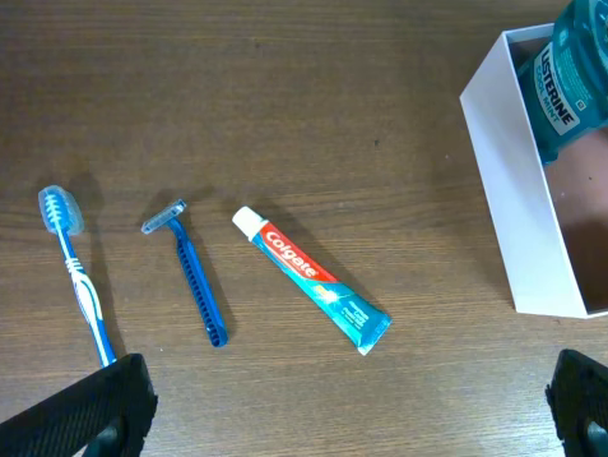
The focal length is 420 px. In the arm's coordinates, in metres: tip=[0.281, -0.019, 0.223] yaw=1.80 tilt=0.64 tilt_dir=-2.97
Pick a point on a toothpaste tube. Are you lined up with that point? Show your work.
Toothpaste tube: at (358, 318)
Spot straight below the gripper: (341, 327)
Offset right in the image: about 0.014 m
Offset up in the image: about 0.007 m
Image right, in the arm's axes = (cos(yaw), sin(yaw)) = (cos(1.80), sin(1.80)) = (-0.227, 0.974)
Image up, in the arm's axes = (-sin(yaw), cos(yaw)) = (-0.974, -0.227)
Move = offset right * image right + offset up * image up = 0.014 * (-0.227, 0.974) + 0.007 * (-0.974, -0.227) = (-0.010, 0.012) m
New position = tip + move = (0.281, -0.019) + (-0.010, 0.012) = (0.271, -0.007) m
Length of the move = sqrt((-0.010)^2 + 0.012^2) = 0.016 m
Lined up (within 0.02 m)? 0.016 < 0.02, so yes
